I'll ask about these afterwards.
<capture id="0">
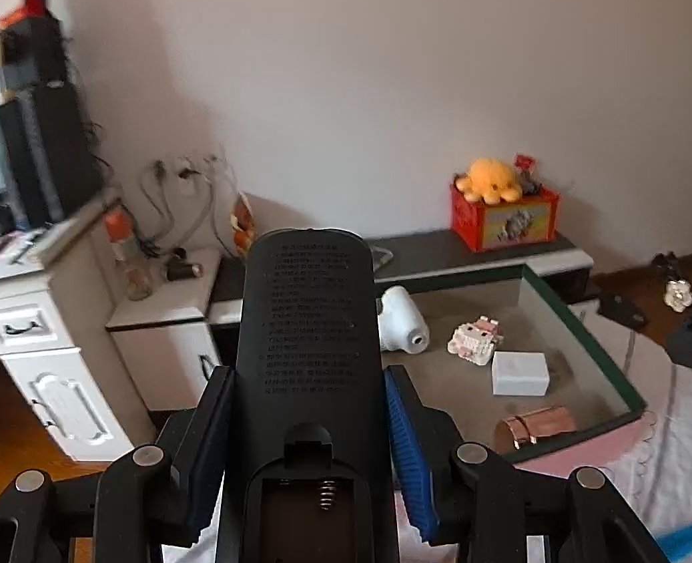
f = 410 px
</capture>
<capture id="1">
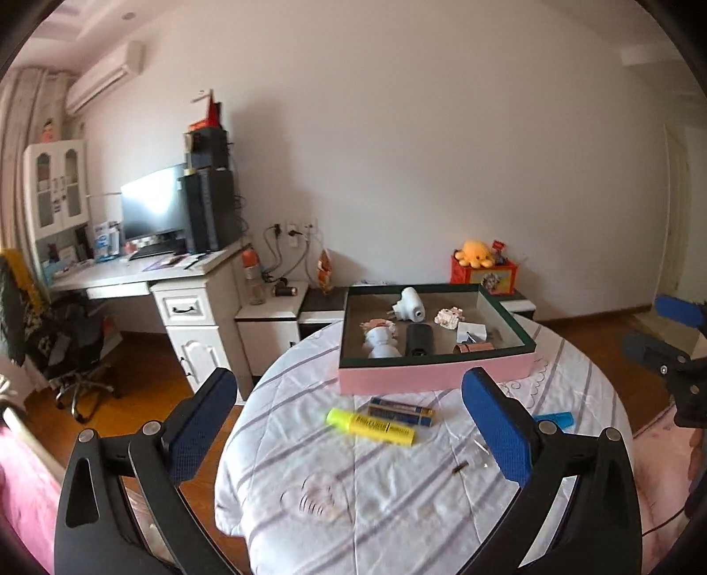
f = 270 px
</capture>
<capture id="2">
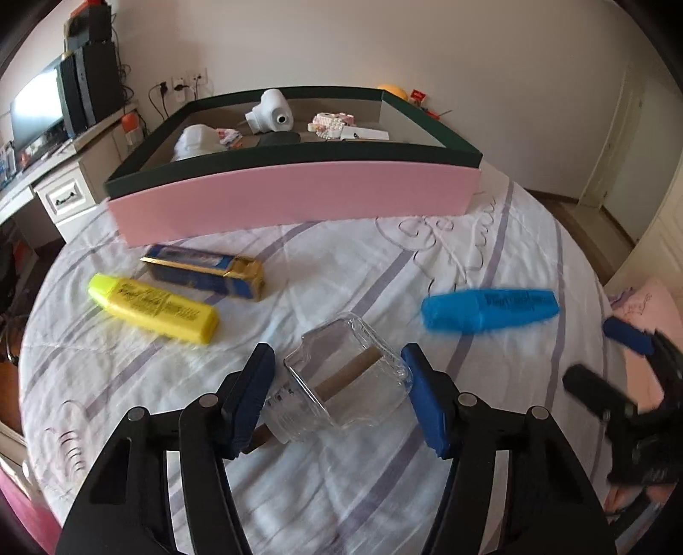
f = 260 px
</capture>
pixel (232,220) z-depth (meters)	0.16
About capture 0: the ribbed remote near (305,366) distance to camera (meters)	0.11
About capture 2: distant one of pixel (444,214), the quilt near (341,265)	pixel (444,214)
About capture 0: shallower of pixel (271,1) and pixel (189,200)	pixel (271,1)
